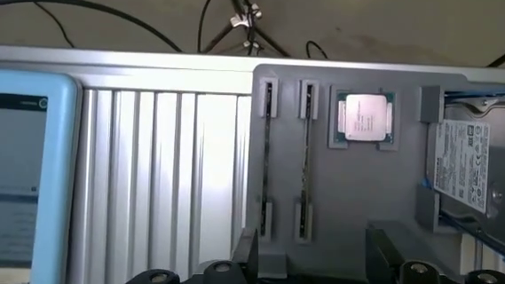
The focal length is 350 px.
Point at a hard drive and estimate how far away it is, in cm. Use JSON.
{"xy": [487, 163], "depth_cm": 23.6}
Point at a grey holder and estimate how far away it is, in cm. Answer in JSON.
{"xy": [355, 189], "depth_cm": 33.0}
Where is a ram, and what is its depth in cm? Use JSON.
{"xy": [305, 154], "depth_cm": 32.5}
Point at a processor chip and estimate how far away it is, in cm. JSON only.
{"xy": [364, 117], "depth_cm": 31.8}
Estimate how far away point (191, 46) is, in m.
1.165
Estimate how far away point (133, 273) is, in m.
0.324
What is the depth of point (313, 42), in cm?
118.8
